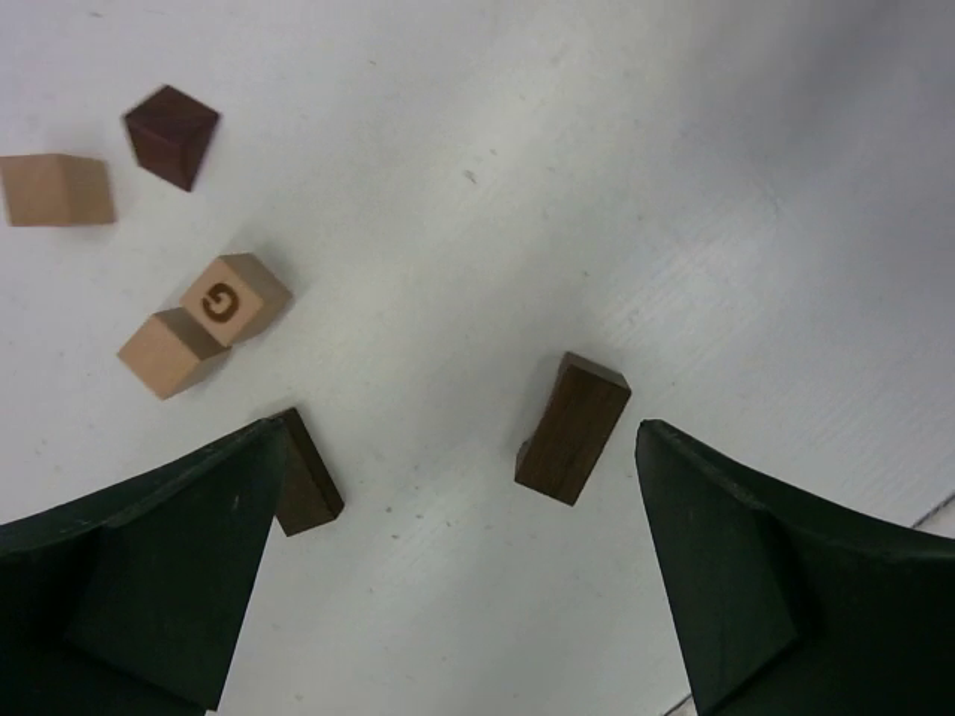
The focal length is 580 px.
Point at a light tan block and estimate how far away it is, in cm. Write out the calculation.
Location: (51, 190)
Edge pixels: (55, 153), (59, 225)
Size in pixels = sqrt((59 - 55)^2 + (225 - 153)^2) = 72 px
Real size ≈ 3.0 cm
Depth = focal length * real size / size in pixels = 580 * 3.0 / 72 = 24.2 cm
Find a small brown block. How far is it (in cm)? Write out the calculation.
Location: (558, 458)
Edge pixels: (542, 492), (600, 368)
Size in pixels = sqrt((600 - 542)^2 + (492 - 368)^2) = 137 px
Real size ≈ 6.2 cm
Depth = focal length * real size / size in pixels = 580 * 6.2 / 137 = 26.2 cm
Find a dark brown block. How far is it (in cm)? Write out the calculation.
Location: (170, 127)
Edge pixels: (149, 170), (186, 95)
Size in pixels = sqrt((186 - 149)^2 + (170 - 95)^2) = 84 px
Real size ≈ 3.9 cm
Depth = focal length * real size / size in pixels = 580 * 3.9 / 84 = 26.9 cm
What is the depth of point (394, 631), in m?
0.322
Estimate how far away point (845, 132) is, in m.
0.252
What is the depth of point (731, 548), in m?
0.092
